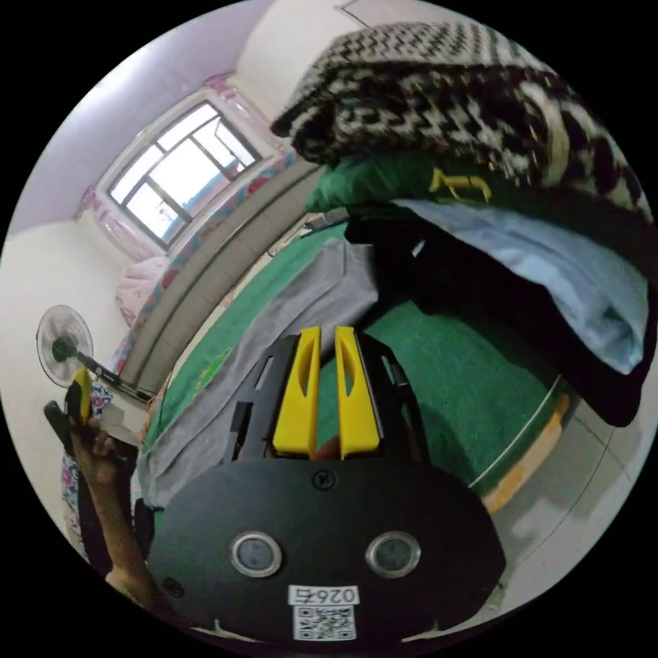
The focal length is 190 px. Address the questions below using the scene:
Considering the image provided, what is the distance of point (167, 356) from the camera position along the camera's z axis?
1224mm

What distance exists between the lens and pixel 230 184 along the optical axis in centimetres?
232.5

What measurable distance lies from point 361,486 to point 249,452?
39 millimetres

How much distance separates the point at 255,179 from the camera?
96.4cm

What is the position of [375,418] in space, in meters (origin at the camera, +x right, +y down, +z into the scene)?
(0.017, 0.032, 0.068)

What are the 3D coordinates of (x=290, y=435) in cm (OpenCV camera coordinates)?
(-1.4, 3.6, 6.2)

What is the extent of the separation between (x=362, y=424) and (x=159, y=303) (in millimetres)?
1557

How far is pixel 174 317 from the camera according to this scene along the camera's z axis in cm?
112.8

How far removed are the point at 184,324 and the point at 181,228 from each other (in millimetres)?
2432

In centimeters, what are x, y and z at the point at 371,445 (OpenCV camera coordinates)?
(1.4, 3.8, 6.0)

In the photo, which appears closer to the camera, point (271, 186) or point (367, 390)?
point (367, 390)

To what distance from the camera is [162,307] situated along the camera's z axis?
104.4 cm

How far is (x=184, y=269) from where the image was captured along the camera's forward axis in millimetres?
1017

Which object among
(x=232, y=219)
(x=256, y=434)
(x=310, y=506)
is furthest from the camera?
(x=232, y=219)

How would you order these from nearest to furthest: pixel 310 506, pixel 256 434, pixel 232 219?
pixel 310 506 < pixel 256 434 < pixel 232 219

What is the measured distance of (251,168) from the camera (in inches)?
90.44

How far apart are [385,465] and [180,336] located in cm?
165.0

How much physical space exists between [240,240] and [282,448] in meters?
1.369

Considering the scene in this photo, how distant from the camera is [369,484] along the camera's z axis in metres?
0.043

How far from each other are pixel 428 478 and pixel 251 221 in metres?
1.414

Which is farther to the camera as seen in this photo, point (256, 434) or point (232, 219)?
point (232, 219)

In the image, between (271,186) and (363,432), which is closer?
(363,432)

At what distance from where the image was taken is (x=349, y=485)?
0.140ft
